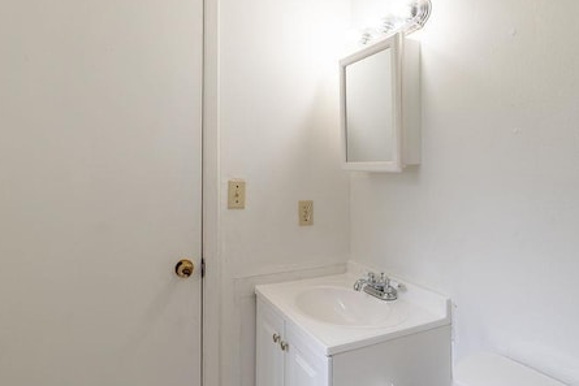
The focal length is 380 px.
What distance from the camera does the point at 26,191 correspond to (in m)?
1.30

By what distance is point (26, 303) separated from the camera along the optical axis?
1321mm

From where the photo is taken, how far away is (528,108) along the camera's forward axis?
36.6 inches

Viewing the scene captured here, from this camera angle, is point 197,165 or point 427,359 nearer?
point 427,359

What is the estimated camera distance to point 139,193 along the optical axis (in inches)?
56.2

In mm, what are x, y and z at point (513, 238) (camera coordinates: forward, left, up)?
(993, -625, -127)

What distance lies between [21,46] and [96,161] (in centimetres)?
42

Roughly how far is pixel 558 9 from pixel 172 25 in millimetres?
1269

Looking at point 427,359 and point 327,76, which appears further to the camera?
point 327,76

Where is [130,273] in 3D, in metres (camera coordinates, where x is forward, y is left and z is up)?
(1.43, 0.55, -0.28)

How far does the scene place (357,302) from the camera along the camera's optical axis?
4.82 feet

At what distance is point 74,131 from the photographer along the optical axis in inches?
52.7

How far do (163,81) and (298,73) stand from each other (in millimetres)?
550

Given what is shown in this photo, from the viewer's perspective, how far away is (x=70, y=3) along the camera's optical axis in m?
1.31

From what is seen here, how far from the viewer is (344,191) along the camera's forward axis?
1.74 metres

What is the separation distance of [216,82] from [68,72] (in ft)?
1.56

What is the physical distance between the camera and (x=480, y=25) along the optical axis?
1055 mm

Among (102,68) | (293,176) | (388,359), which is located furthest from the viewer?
(293,176)

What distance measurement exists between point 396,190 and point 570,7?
2.67ft

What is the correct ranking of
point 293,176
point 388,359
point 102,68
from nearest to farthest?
point 388,359 → point 102,68 → point 293,176

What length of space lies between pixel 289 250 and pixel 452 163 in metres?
0.78

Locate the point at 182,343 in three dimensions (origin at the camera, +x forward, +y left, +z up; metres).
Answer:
(1.51, 0.39, -0.56)

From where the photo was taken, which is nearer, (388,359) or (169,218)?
(388,359)
